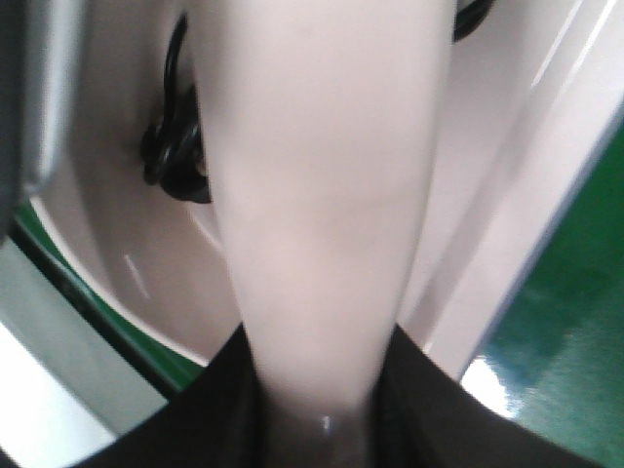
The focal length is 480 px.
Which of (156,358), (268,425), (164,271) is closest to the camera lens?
(268,425)

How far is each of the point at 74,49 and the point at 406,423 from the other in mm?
73

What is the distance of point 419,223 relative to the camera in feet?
0.29

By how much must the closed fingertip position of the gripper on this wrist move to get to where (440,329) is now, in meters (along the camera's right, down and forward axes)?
(0.052, 0.016, 0.080)

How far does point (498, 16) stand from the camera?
0.17 meters

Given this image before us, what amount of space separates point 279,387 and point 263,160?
0.04m

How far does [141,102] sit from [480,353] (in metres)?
0.17

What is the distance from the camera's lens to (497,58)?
0.17 meters

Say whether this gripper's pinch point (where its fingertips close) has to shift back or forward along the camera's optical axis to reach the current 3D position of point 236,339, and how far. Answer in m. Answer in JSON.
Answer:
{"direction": "back", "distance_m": 0.023}

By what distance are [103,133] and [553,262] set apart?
17.1cm

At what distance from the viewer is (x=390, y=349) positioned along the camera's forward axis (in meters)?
0.09

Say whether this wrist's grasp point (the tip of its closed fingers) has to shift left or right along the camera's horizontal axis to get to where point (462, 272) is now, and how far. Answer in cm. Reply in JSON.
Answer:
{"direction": "right", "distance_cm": 5.9}

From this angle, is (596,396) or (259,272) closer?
(259,272)

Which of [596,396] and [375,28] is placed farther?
[596,396]

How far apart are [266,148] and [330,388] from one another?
1.76 inches

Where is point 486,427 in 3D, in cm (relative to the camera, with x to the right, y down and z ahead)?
(2.4, 2.9, 6.8)

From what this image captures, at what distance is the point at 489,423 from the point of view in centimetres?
6.9

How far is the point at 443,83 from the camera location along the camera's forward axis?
0.08m

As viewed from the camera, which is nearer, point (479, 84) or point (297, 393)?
point (297, 393)

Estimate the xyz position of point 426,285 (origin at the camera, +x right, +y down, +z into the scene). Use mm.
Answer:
(46, 28, 198)

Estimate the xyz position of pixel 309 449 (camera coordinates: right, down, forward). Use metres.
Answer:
(-0.001, 0.043, 0.090)

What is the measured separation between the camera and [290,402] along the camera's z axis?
8.9cm

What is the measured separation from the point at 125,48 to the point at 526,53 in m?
0.14

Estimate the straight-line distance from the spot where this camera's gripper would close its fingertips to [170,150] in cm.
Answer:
8.8

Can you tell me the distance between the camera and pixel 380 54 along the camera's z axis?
0.241 feet

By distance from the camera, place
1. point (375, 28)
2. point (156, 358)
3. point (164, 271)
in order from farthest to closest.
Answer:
point (156, 358) → point (164, 271) → point (375, 28)

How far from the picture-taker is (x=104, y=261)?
15.1cm
